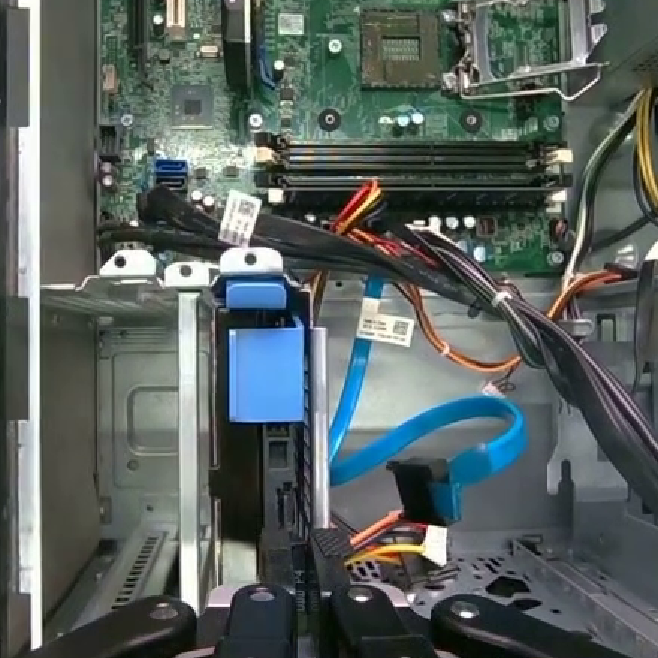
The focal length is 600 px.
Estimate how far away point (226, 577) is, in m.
0.168
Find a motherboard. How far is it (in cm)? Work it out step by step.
Position in the image: (287, 82)
Edges: (100, 117), (561, 117)
Apparent size = 561 - 100 = 461 px
Real size: about 24.2 cm
Depth = focal length * real size / apparent size = 600 * 24.2 / 461 = 31.5 cm
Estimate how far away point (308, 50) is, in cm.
31.1
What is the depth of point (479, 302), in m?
0.255
